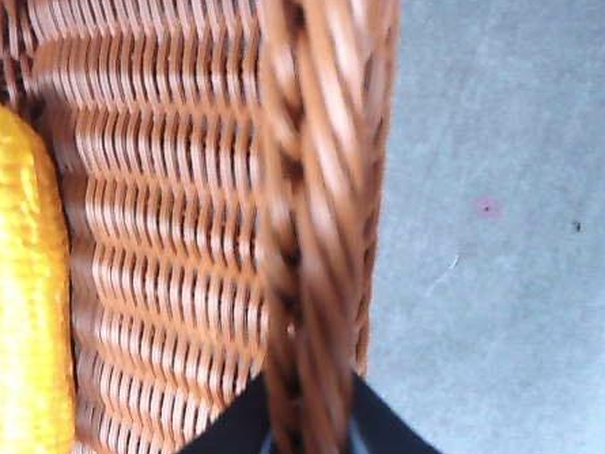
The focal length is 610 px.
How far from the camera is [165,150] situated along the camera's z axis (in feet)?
0.58

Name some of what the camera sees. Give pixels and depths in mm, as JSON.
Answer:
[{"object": "basket", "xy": [182, 203], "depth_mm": 175}, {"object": "yellow corn cob", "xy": [2, 310], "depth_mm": 192}]

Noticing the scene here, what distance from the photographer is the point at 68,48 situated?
0.20 m

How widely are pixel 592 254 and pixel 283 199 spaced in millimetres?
210

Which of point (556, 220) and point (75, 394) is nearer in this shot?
point (75, 394)

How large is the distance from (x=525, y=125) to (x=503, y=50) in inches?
1.32

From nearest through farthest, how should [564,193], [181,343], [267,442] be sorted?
[267,442] → [181,343] → [564,193]

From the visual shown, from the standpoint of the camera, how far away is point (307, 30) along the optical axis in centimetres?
8.9

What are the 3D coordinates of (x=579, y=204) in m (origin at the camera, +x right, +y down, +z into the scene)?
(0.119, -0.010, 0.262)

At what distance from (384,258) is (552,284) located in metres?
0.07

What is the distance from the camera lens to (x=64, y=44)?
20.1cm

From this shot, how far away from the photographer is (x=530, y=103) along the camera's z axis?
0.872 ft

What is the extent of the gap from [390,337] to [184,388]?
0.441 ft

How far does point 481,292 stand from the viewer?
27.6 centimetres

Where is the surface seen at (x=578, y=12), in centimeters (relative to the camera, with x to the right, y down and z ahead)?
(11.5, -8.9, 25.9)

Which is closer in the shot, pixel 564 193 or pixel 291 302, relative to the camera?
pixel 291 302

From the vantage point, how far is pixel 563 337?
0.27 m

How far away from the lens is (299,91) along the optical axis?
0.09m
